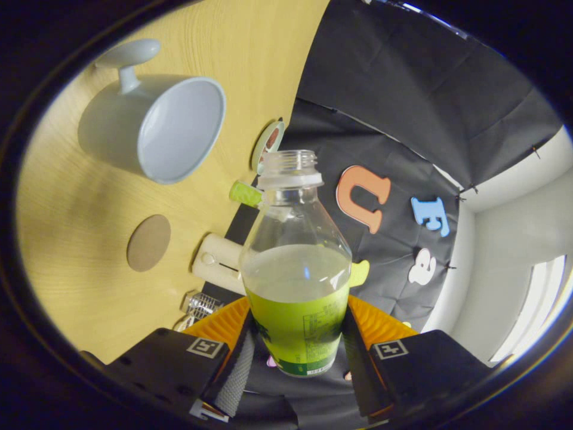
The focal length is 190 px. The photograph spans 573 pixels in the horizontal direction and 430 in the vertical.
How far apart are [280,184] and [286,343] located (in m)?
0.114

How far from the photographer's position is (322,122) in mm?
843

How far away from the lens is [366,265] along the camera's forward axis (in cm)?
80.7

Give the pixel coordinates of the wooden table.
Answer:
(95, 286)

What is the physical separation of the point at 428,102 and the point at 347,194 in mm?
713

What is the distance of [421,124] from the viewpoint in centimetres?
70.5

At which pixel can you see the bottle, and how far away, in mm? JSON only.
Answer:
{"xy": [296, 263], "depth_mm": 92}

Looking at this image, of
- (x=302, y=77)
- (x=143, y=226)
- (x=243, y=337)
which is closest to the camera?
(x=243, y=337)

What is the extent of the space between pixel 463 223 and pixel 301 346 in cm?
166.7

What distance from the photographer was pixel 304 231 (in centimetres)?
9.7

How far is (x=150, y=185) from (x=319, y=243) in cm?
27.4

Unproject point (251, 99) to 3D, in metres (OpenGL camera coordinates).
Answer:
(-0.097, 0.339, -0.402)

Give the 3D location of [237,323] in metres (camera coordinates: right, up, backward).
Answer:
(-0.033, -0.079, -0.101)

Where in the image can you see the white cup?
(154,128)

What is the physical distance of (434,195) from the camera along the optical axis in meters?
0.943

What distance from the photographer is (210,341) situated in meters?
0.072

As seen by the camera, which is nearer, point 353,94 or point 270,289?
point 270,289

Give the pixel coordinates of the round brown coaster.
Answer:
(148, 242)

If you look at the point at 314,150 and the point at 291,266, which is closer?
the point at 291,266

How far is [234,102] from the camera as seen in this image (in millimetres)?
341

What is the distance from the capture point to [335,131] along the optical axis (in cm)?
85.1
